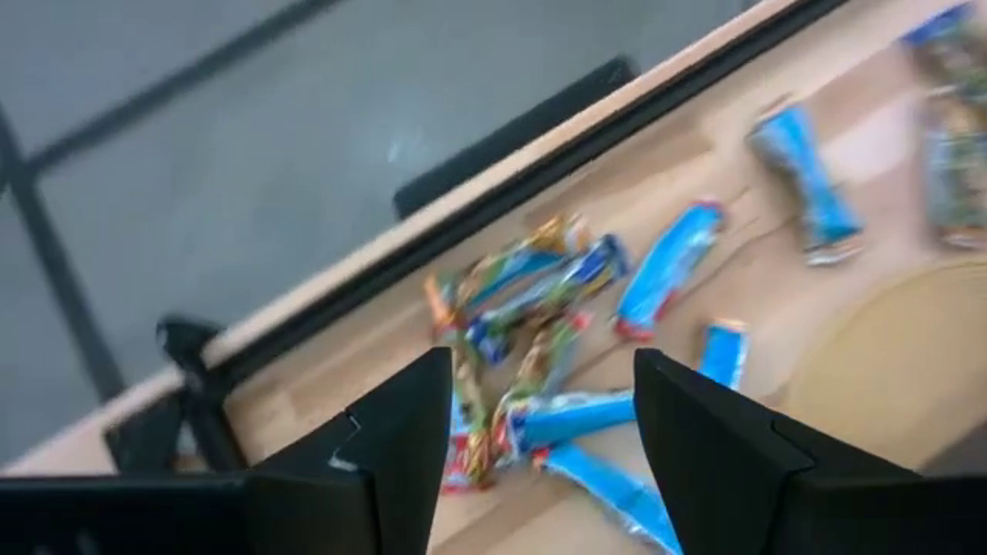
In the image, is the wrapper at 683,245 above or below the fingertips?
In the image, the wrapper at 683,245 is above the fingertips.

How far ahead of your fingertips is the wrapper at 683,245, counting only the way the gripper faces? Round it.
About 10 in, forward only.

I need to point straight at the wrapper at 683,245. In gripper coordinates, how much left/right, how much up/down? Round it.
Move the gripper 5 in to the right and 2 in down.

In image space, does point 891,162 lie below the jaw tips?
No.

